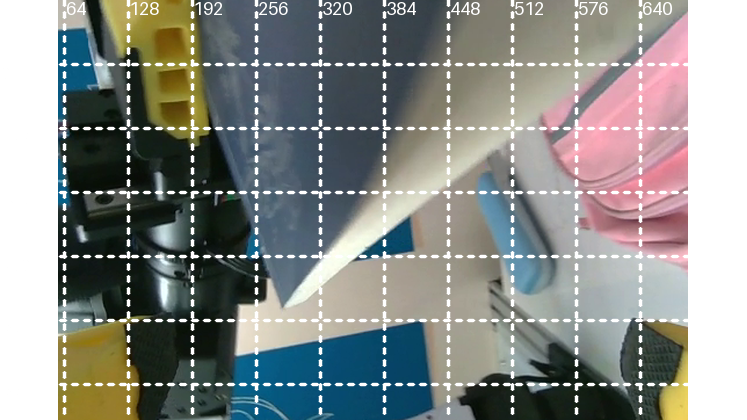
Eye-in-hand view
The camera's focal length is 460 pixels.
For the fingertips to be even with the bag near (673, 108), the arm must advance 16.5 cm.
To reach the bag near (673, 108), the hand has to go right.
